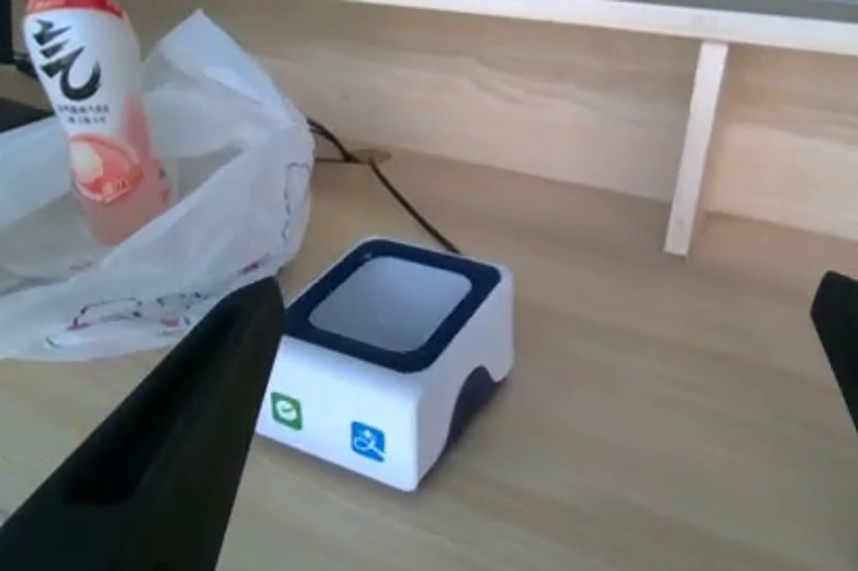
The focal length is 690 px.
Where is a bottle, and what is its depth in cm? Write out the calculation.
Position in the image: (82, 49)
Opposite edges: (52, 103), (142, 73)
Size in pixels = √((142 − 52)² + (103 − 73)²) = 95 px
Physical size ≈ 5.9 cm
Depth = focal length × physical size ÷ size in pixels = 690 × 5.9 ÷ 95 = 42.9 cm
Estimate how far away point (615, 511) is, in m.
0.303
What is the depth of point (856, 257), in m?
0.520
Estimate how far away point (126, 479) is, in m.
0.081
